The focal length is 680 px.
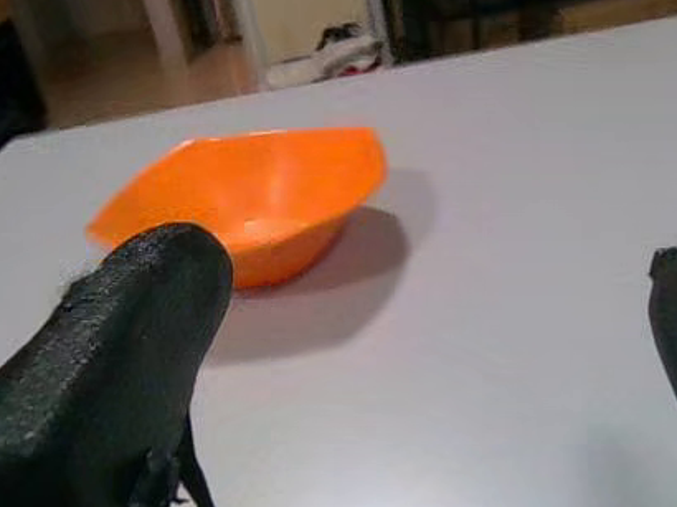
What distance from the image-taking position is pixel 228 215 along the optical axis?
0.459 m

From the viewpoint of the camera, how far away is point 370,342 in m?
0.355

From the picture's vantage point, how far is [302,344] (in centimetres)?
36.4

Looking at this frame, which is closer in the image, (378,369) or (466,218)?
(378,369)

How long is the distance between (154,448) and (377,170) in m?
0.352

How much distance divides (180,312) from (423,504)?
208 mm

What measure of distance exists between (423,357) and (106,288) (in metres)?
0.273

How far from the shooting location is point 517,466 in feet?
0.887

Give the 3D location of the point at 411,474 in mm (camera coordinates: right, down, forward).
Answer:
(30, 90, 277)

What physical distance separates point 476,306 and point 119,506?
311 mm

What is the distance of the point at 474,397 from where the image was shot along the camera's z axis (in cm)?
30.7

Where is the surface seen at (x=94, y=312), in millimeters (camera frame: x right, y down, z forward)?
(-25, 6, 73)

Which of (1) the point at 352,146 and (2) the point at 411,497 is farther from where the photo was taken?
(1) the point at 352,146

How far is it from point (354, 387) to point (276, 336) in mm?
64

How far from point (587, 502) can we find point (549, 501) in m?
0.014

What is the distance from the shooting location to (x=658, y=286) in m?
0.098

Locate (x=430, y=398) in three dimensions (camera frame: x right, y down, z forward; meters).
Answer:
(0.043, 0.067, 0.312)

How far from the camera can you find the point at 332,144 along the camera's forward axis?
0.453 metres

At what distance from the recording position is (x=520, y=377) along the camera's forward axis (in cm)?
31.2

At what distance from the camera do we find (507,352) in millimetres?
328
